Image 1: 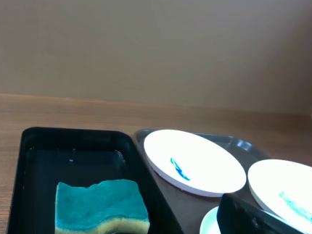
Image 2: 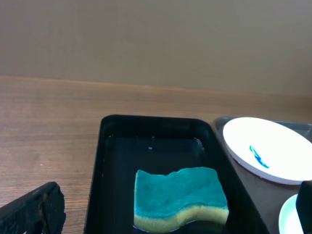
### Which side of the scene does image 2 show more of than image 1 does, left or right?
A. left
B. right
A

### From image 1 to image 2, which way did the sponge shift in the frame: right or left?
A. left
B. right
B

